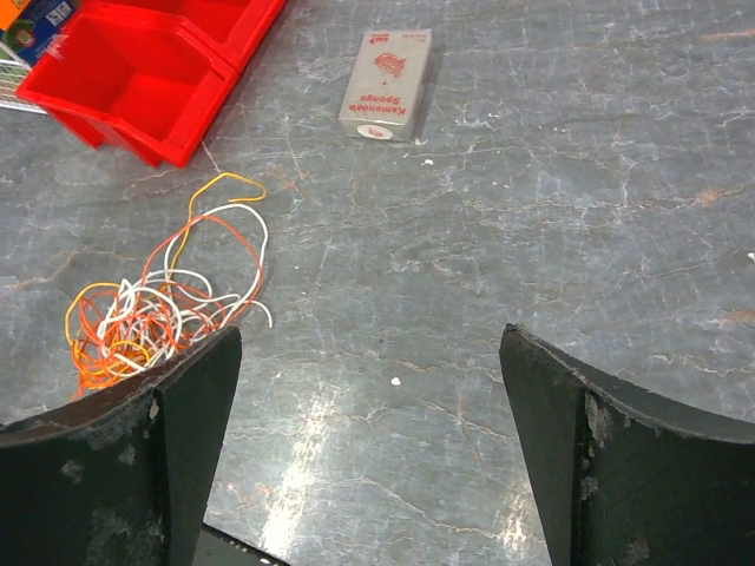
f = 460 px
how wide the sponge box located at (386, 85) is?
7.2 centimeters.
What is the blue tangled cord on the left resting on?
The cords are orange, white and yellow, not blue; they rest on the grey surface.
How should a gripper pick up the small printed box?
Grip it gently across its narrower sides, without crushing it.
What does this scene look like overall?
A gripper with two dark fingers is over a grey, stone-patterned surface with pale and rusty marks. Items are gathered toward the left and top, including a tangle of cords, a small printed box and red plastic bins. Much of the middle and right of the surface is clear.
